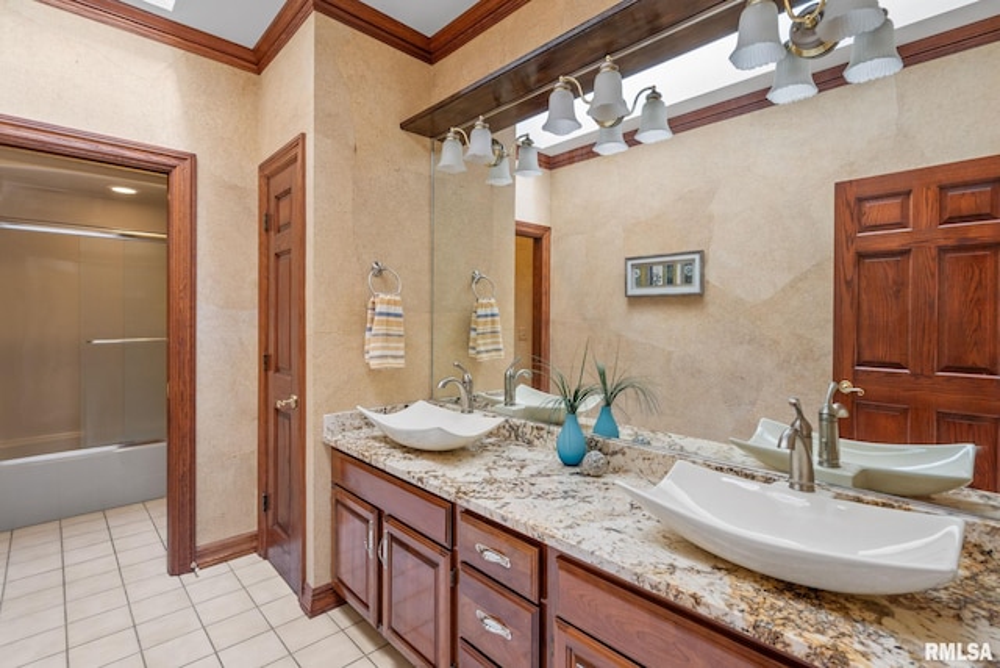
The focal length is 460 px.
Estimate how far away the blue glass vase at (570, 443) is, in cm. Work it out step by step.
Opposite edges: (571, 413), (570, 467)
True size ≈ 18.6 cm
Apparent size = sqrt((571 - 570)^2 + (467 - 413)^2) = 54 px
Distance from the camera = focal length * true size / apparent size = 460 * 18.6 / 54 = 158.4 cm
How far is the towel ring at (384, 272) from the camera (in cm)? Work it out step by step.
Opposite edges: (375, 261), (375, 293)
True size ≈ 15.4 cm
Apparent size = 293 - 261 = 32 px
Distance from the camera = focal length * true size / apparent size = 460 * 15.4 / 32 = 221.4 cm
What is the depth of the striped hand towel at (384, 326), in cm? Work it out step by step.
Opposite edges: (384, 293), (384, 369)
True size ≈ 34.4 cm
Apparent size = 369 - 293 = 76 px
Distance from the camera = focal length * true size / apparent size = 460 * 34.4 / 76 = 208.2 cm
